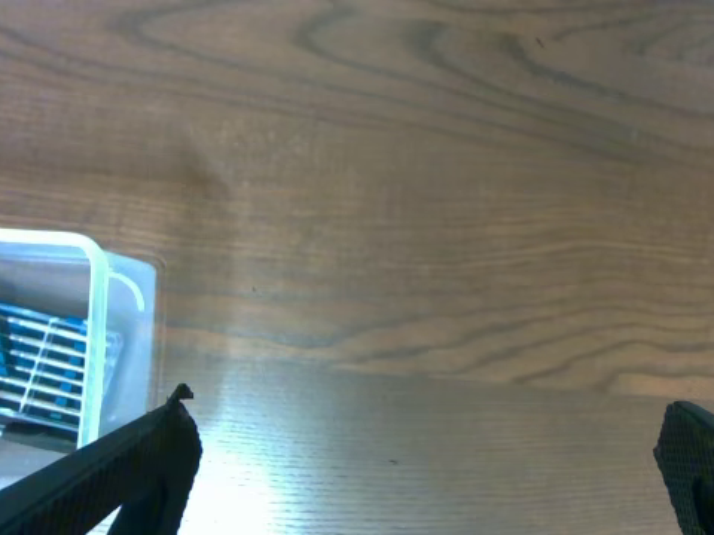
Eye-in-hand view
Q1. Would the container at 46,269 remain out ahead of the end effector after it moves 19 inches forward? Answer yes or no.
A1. No

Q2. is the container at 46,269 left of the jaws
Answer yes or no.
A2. Yes

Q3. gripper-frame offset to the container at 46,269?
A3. Left by 11.0 inches; down by 3.1 inches; forward by 9.6 inches

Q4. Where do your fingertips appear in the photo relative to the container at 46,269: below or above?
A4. Below

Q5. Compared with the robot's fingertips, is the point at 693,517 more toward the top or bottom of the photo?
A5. Bottom

